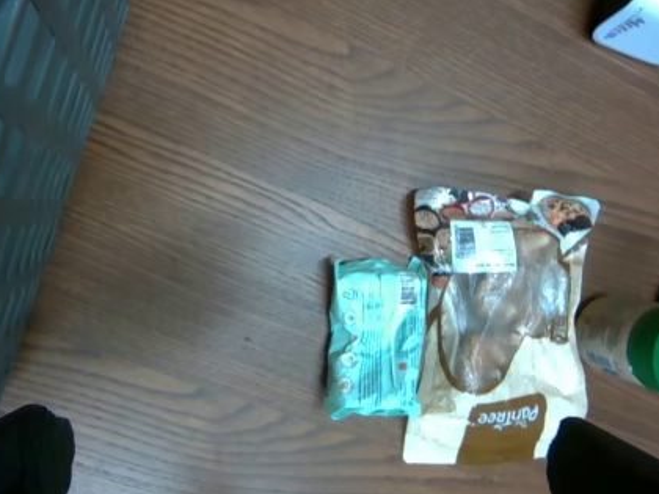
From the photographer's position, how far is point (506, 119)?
1.409 ft

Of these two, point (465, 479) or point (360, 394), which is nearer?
point (360, 394)

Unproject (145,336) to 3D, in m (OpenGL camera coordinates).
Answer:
(-0.135, -0.066, -0.367)

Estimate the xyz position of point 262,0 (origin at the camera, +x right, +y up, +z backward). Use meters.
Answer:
(-0.050, 0.182, -0.378)

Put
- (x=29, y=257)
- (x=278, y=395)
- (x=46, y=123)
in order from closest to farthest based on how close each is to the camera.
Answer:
(x=46, y=123)
(x=29, y=257)
(x=278, y=395)

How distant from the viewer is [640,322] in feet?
1.281

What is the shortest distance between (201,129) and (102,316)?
0.153 metres

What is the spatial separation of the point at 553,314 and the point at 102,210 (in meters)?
0.356

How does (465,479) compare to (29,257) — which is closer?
(29,257)

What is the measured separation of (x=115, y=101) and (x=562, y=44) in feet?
1.195

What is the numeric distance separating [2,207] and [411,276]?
282 millimetres

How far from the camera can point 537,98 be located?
435 mm

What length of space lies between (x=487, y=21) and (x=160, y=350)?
1.202 feet

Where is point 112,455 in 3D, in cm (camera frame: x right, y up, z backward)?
(-16.0, -15.4, -36.4)

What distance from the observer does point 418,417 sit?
0.401 metres

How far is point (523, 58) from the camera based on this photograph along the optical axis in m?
0.431

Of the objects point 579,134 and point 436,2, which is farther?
point 579,134

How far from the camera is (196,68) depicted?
1.209 ft

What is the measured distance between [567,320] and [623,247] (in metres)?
0.098

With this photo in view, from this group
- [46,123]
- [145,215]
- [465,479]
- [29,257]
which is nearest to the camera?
[46,123]

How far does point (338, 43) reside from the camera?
39.3cm

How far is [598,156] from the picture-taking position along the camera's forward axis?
0.452 metres

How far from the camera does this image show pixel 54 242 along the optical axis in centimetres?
32.8
